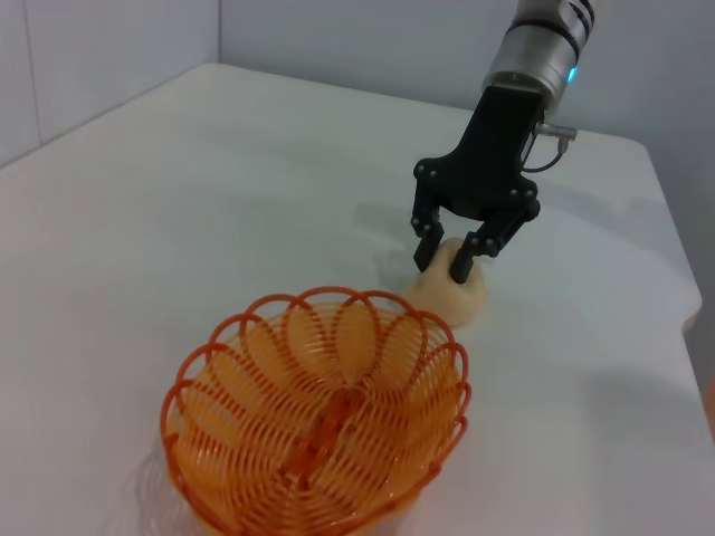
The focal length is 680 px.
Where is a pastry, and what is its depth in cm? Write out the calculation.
Pixel: (457, 296)
Edges: (429, 265), (481, 308)
Size in pixels = √((481 - 429)² + (308 - 265)²) = 67 px
Real size ≈ 4.9 cm
Distance = focal length · real size / size in pixels = 680 · 4.9 / 67 = 49.7 cm
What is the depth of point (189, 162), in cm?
63.9
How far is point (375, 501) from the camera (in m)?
0.31
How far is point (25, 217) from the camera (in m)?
0.52
